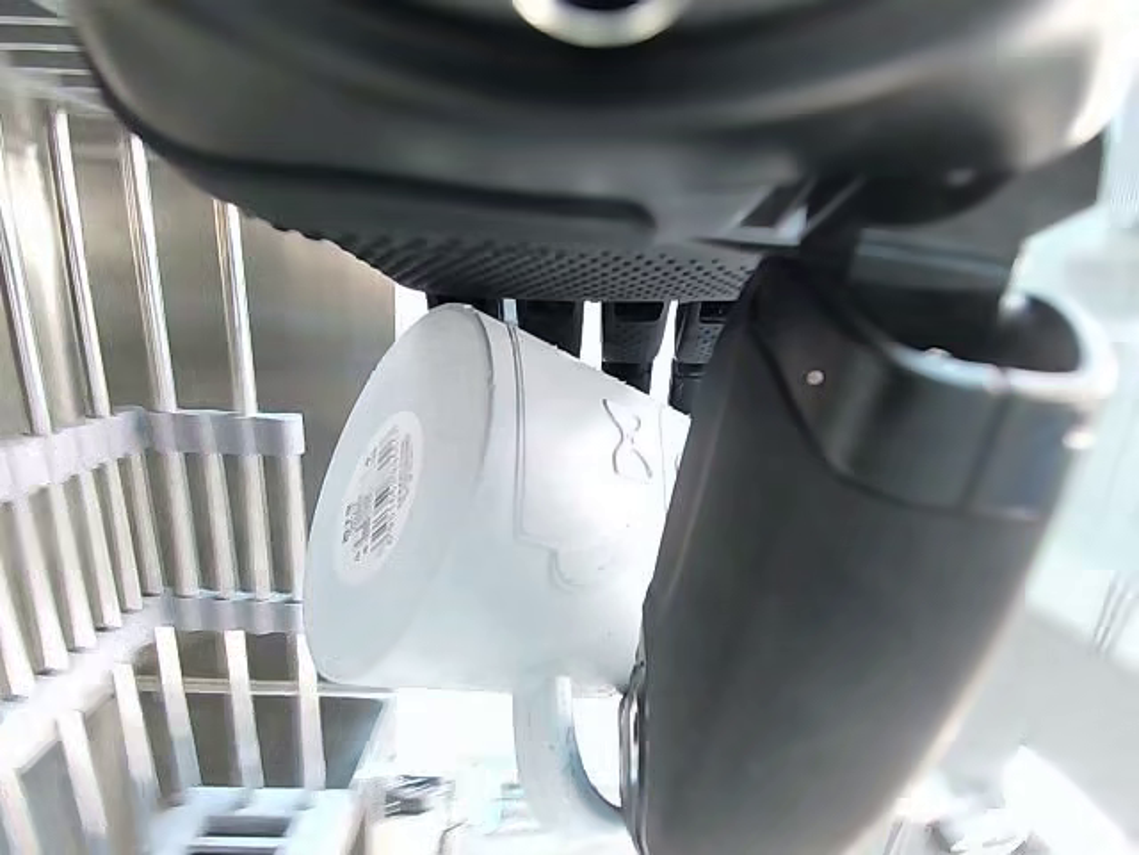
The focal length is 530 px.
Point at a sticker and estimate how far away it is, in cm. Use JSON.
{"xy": [385, 480], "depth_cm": 9.6}
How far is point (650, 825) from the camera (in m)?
0.07
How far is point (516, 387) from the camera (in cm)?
8.5
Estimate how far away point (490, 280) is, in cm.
8.5
